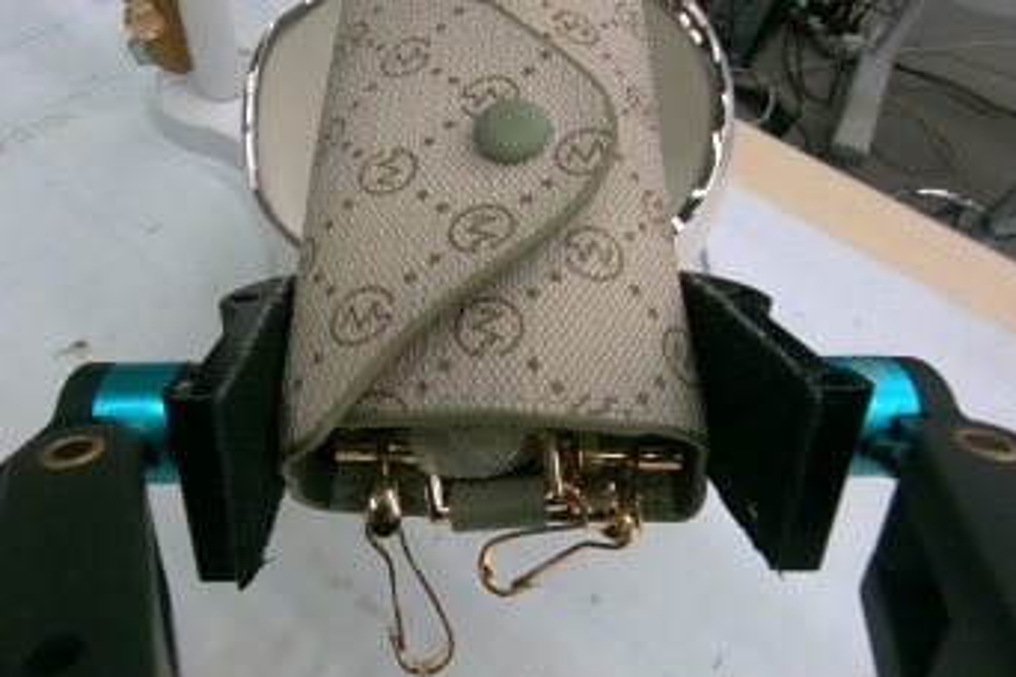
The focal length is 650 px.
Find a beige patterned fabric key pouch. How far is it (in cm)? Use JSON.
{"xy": [491, 381], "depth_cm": 8.5}
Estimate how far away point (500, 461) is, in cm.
9.0
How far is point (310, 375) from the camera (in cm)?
9.0
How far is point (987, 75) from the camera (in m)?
1.496
